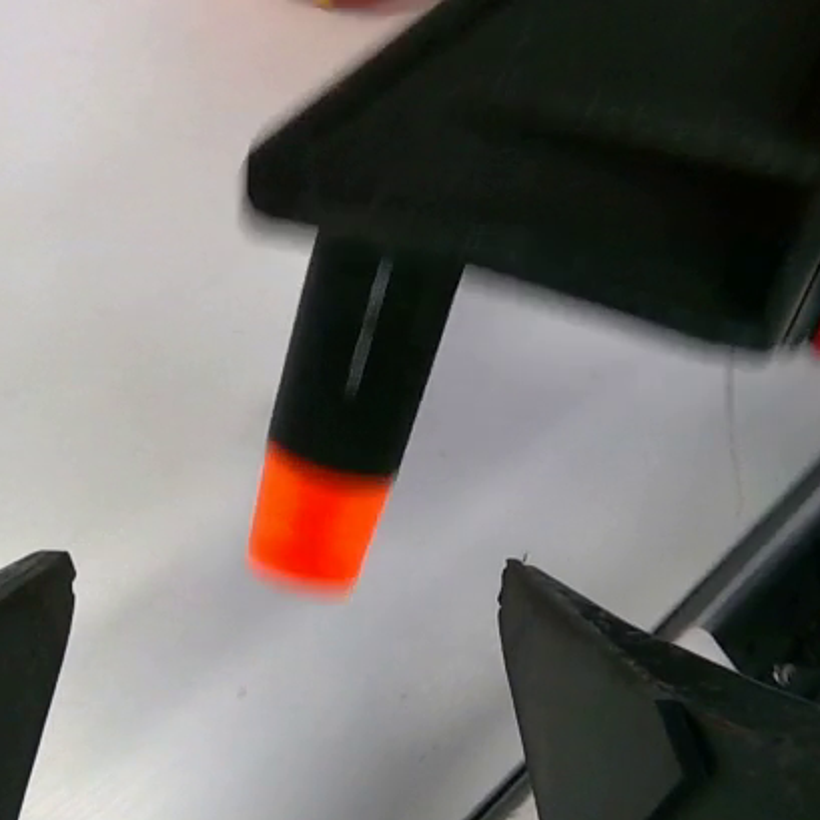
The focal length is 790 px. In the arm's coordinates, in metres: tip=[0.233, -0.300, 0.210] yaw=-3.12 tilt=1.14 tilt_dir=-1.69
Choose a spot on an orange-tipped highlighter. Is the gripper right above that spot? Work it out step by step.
Orange-tipped highlighter: at (373, 311)
Where the gripper would land: (166, 632)
Gap right in the picture ~ 0.010 m
Gap up in the picture ~ 0.045 m
Picture right, in the arm's axes = (cos(yaw), sin(yaw)) = (cos(-3.12), sin(-3.12)) = (-1.000, -0.022)
Picture up, in the arm's axes = (-sin(yaw), cos(yaw)) = (0.022, -1.000)
Move = gap right * picture right + gap up * picture up = 0.010 * (-1.000, -0.022) + 0.045 * (0.022, -1.000) = (-0.009, -0.045) m
New position = tip + move = (0.233, -0.300) + (-0.009, -0.045) = (0.224, -0.345) m
Distance to move = sqrt((-0.009)**2 + (-0.045)**2) = 0.046 m
Lined up (within 0.02 m)? 0.046 >= 0.02, so no
